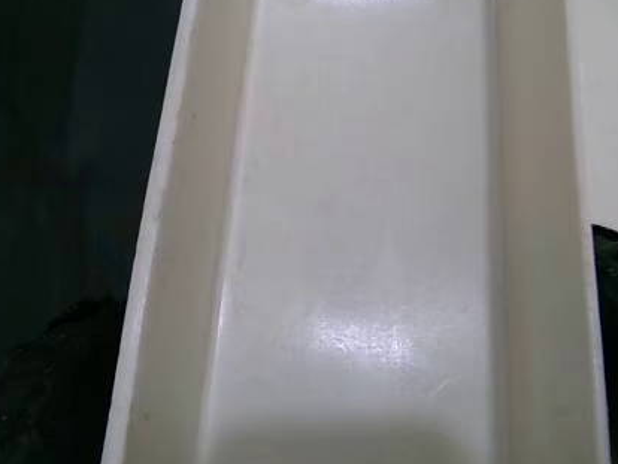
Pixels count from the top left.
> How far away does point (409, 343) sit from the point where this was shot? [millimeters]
That's 94 mm.
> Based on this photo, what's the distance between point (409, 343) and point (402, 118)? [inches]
I get 1.6 in.
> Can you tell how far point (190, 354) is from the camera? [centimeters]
8.8 cm from the camera.
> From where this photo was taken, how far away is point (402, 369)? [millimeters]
It's about 93 mm away.
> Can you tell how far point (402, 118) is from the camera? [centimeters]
Its depth is about 10.8 cm.
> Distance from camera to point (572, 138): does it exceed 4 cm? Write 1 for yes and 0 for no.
1
